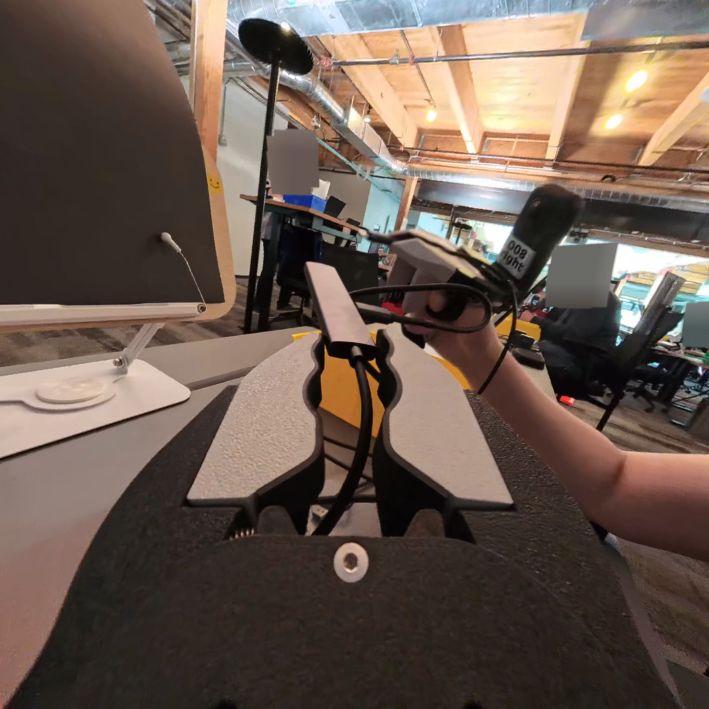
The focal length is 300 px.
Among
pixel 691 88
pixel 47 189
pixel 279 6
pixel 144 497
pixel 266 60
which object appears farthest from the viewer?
pixel 691 88

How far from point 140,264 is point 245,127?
19.009ft

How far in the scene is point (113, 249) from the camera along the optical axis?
306 millimetres

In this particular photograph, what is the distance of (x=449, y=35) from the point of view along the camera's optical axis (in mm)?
3013

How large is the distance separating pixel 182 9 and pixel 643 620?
4.00m

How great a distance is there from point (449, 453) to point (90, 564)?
2.89 inches

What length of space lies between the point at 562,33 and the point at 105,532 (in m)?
4.82

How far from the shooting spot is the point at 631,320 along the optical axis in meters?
4.93

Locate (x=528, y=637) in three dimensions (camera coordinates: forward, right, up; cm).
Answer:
(4.2, 2.5, -4.0)

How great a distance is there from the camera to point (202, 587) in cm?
4.6

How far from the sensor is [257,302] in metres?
3.19

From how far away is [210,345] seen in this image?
24.48 inches

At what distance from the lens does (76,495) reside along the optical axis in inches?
10.08

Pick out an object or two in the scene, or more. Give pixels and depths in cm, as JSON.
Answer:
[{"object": "hub", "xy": [334, 303], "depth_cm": 15.0}]

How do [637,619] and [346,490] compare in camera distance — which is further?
[637,619]

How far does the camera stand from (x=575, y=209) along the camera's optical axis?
0.818 feet

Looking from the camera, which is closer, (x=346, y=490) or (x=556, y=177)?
(x=346, y=490)

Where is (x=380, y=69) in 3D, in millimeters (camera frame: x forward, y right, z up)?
(4167, 360, 3991)
